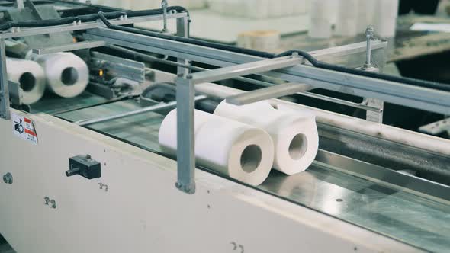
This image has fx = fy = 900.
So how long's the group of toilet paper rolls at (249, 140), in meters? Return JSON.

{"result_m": 0.278}

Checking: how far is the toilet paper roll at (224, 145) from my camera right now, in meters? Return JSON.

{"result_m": 1.491}

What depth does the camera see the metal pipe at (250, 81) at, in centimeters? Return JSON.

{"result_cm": 177.9}

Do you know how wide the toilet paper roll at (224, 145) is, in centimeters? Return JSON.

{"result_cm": 8.7}

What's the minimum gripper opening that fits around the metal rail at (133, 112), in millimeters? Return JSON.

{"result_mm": 10}

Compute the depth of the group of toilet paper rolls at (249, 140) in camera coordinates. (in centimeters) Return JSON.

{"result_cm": 151.7}

